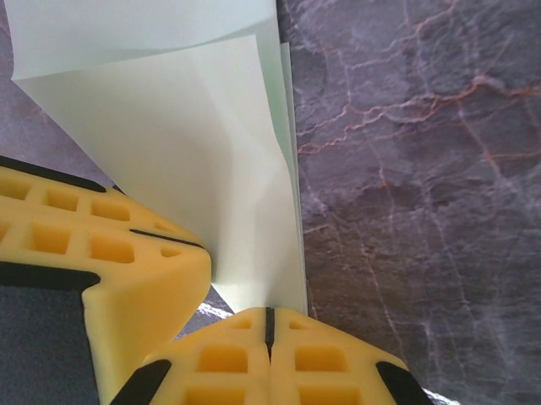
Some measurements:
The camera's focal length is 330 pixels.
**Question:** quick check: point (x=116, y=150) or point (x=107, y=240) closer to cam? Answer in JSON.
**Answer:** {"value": "point (x=107, y=240)"}

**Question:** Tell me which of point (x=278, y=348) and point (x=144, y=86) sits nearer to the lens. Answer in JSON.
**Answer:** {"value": "point (x=278, y=348)"}

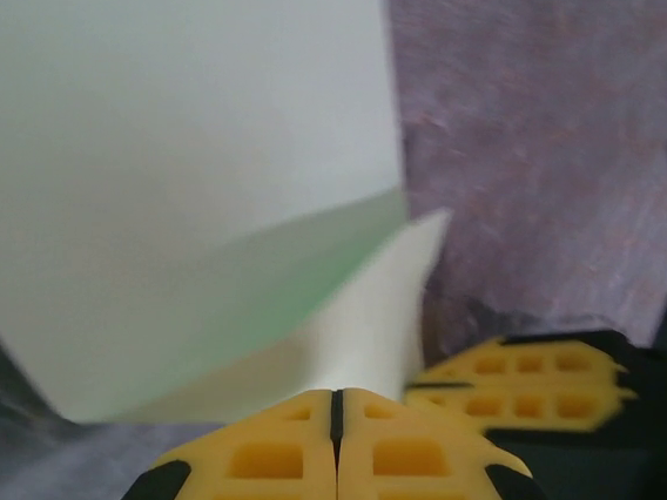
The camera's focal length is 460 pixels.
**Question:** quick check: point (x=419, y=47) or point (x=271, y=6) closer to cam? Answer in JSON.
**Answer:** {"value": "point (x=271, y=6)"}

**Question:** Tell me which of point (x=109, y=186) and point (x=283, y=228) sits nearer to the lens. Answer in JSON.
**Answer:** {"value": "point (x=109, y=186)"}

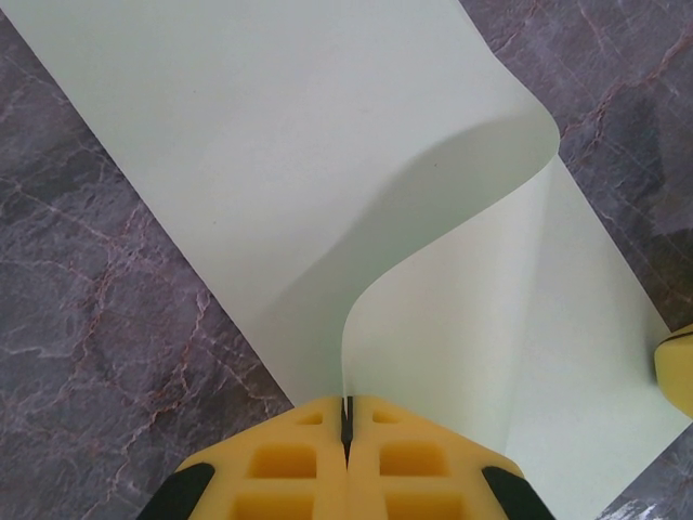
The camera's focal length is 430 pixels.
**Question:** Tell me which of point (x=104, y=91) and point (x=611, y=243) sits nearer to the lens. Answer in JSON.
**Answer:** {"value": "point (x=104, y=91)"}

